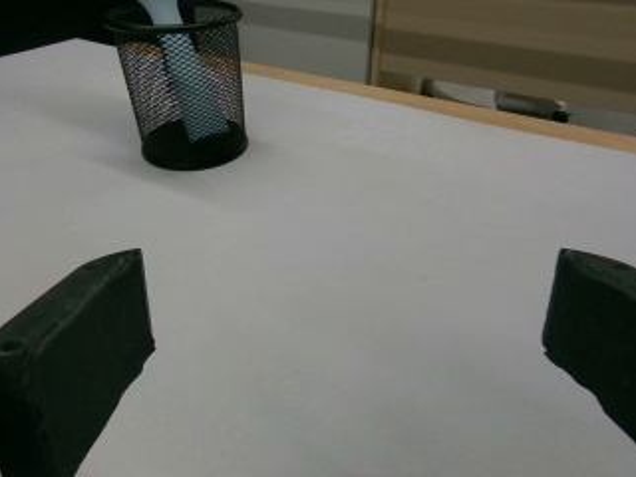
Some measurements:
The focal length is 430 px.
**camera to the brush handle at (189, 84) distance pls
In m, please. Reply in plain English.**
The camera is 0.277 meters from the brush handle at (189, 84).

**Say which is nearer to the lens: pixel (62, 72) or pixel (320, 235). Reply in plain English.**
Pixel (320, 235) is nearer.

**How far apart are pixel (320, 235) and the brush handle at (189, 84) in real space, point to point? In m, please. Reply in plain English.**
I'd say 0.132 meters.

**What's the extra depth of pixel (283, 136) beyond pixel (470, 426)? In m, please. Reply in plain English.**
0.199 meters farther.

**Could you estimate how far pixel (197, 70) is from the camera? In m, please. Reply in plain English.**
Pixel (197, 70) sits about 0.274 meters away.

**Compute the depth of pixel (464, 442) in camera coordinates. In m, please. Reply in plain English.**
Maybe 0.159 meters.

